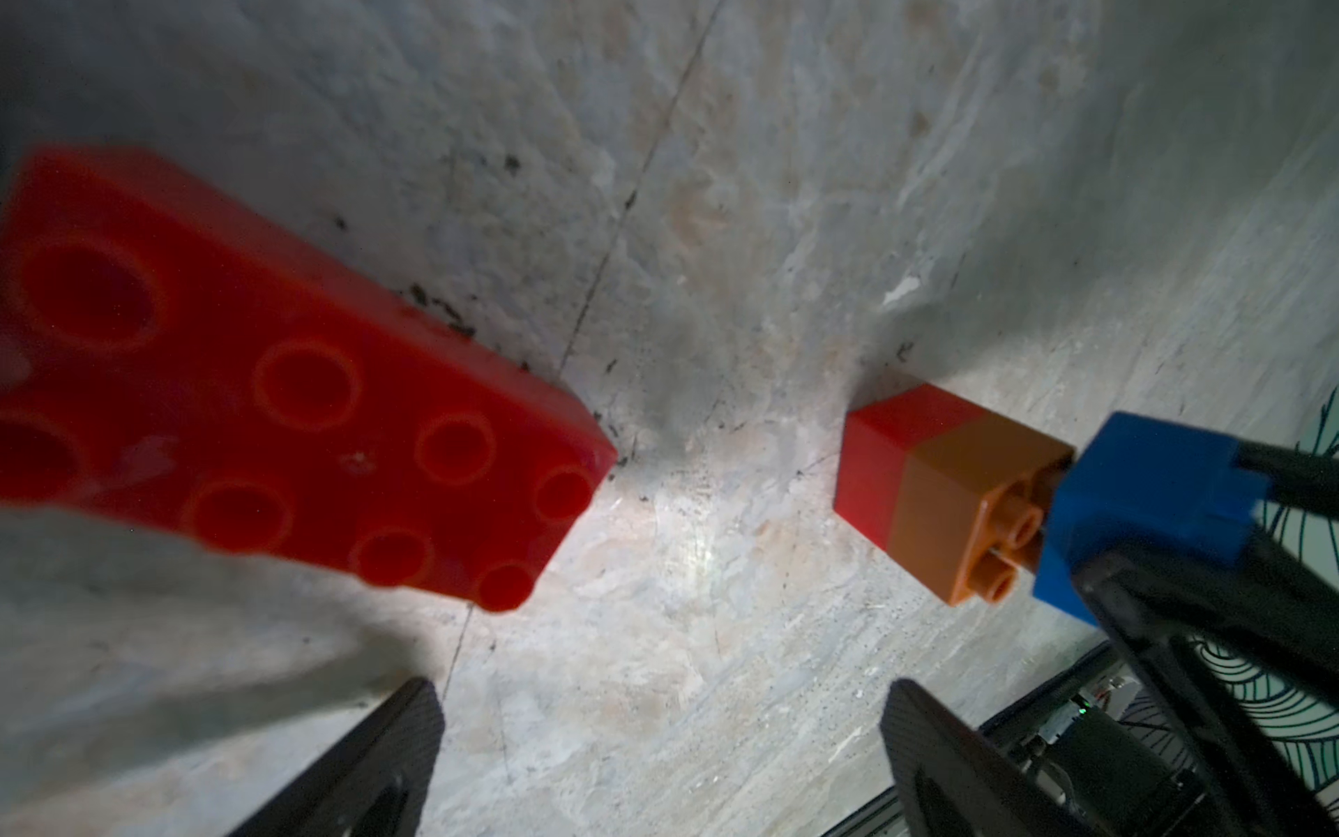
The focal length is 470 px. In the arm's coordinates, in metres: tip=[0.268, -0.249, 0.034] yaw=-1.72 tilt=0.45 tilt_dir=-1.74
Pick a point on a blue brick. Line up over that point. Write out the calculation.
Blue brick: at (1144, 499)
Spot straight below the gripper: (616, 600)
Error right in the image: about 0.093 m
Error up in the image: about 0.033 m
Image right, in the arm's axes = (cos(yaw), sin(yaw)) = (cos(-1.72), sin(-1.72)) = (-0.149, -0.989)
Image up, in the arm's axes = (-sin(yaw), cos(yaw)) = (0.989, -0.149)
Move = error right * image right + error up * image up = 0.093 * (-0.149, -0.989) + 0.033 * (0.989, -0.149) = (0.019, -0.097) m
New position = tip + move = (0.268, -0.249) + (0.019, -0.097) = (0.287, -0.346) m
Distance to move = sqrt(0.019^2 + (-0.097)^2) = 0.099 m
Lined up before the move (within 0.02 m)? 0.099 >= 0.02, so no
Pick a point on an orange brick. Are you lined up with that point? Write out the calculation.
Orange brick: at (956, 506)
Spot straight below the gripper: (616, 600)
Error right in the image: about 0.070 m
Error up in the image: about 0.025 m
Image right, in the arm's axes = (cos(yaw), sin(yaw)) = (cos(-1.72), sin(-1.72)) = (-0.149, -0.989)
Image up, in the arm's axes = (-sin(yaw), cos(yaw)) = (0.989, -0.149)
Move = error right * image right + error up * image up = 0.070 * (-0.149, -0.989) + 0.025 * (0.989, -0.149) = (0.014, -0.073) m
New position = tip + move = (0.268, -0.249) + (0.014, -0.073) = (0.282, -0.322) m
Distance to move = sqrt(0.014^2 + (-0.073)^2) = 0.074 m
Lined up (within 0.02 m)? 0.074 >= 0.02, so no
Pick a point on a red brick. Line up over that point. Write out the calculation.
Red brick: at (878, 463)
Spot straight below the gripper: (616, 600)
Error right in the image: about 0.068 m
Error up in the image: about 0.025 m
Image right, in the arm's axes = (cos(yaw), sin(yaw)) = (cos(-1.72), sin(-1.72)) = (-0.149, -0.989)
Image up, in the arm's axes = (-sin(yaw), cos(yaw)) = (0.989, -0.149)
Move = error right * image right + error up * image up = 0.068 * (-0.149, -0.989) + 0.025 * (0.989, -0.149) = (0.015, -0.071) m
New position = tip + move = (0.268, -0.249) + (0.015, -0.071) = (0.283, -0.320) m
Distance to move = sqrt(0.015^2 + (-0.071)^2) = 0.073 m
Lined up before the move (within 0.02 m)? 0.073 >= 0.02, so no
